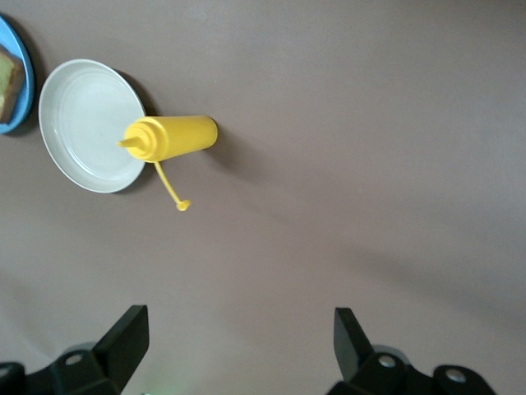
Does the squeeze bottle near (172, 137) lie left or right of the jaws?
Left.
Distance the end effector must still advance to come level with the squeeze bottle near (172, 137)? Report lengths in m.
0.190m.
